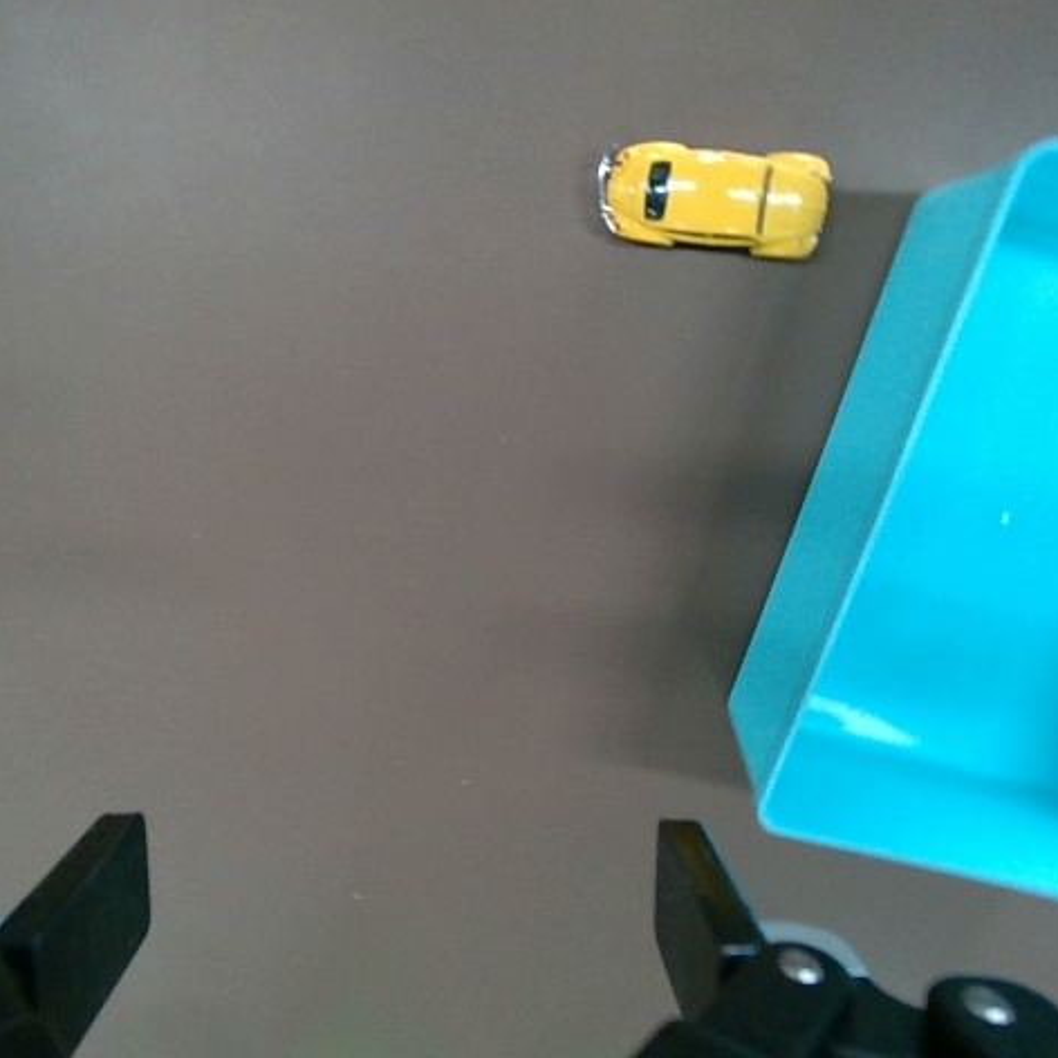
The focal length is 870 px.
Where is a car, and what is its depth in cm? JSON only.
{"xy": [713, 196], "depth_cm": 41.1}
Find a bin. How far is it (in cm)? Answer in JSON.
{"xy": [866, 543], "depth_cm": 36.2}
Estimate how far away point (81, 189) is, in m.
0.44
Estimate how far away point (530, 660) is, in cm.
50.8
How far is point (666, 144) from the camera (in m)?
0.42
